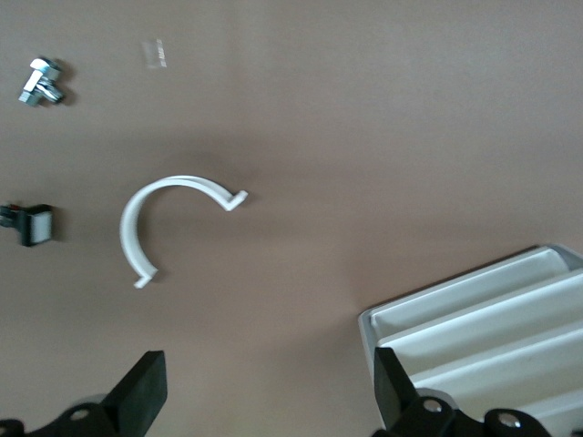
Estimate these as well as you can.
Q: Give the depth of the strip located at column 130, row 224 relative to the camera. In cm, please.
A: 45.8 centimeters
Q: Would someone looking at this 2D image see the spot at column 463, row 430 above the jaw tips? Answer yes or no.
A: no
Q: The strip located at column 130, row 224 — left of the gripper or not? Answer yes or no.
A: yes
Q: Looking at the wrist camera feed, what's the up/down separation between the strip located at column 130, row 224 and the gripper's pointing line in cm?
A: up by 3.4 centimeters
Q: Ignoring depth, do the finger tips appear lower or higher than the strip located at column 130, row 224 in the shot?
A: lower
